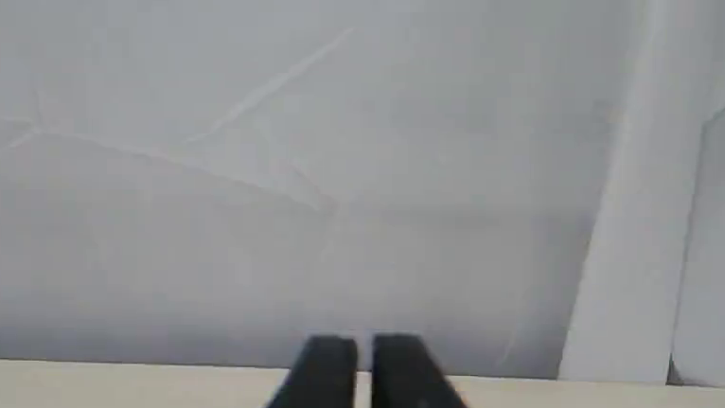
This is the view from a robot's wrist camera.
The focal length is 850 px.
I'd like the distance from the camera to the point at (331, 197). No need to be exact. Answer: 71 centimeters
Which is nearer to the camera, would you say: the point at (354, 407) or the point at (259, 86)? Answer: the point at (354, 407)
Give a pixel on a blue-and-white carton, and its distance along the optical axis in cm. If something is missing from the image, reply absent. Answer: absent
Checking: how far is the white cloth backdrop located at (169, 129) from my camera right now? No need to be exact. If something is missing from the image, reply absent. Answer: 68 centimeters
